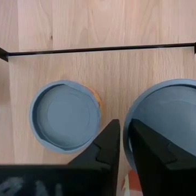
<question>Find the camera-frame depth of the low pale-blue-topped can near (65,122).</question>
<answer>6.0 inches</answer>
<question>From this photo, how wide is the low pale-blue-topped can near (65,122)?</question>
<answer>2.4 inches</answer>
